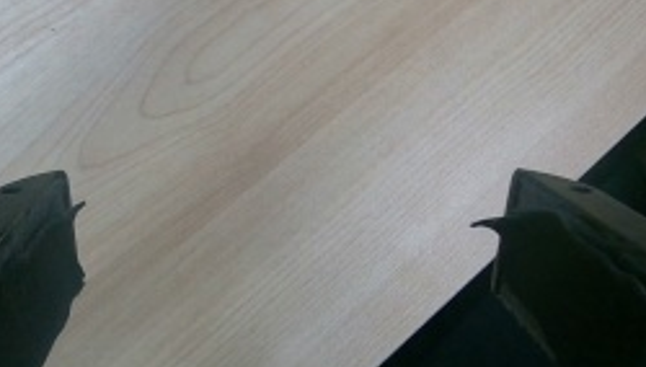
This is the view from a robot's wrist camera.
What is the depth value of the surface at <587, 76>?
Around 25.3 centimetres.
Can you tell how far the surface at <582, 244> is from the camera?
Around 8.5 centimetres.
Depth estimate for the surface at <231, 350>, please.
Around 20.1 centimetres.
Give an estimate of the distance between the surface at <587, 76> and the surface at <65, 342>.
Around 23.4 centimetres.
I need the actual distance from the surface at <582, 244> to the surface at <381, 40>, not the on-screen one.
Around 16.2 centimetres.
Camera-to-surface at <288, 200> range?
Around 21.4 centimetres.
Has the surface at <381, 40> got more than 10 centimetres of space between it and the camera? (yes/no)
Yes.
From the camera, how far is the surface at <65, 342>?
Around 18.7 centimetres.
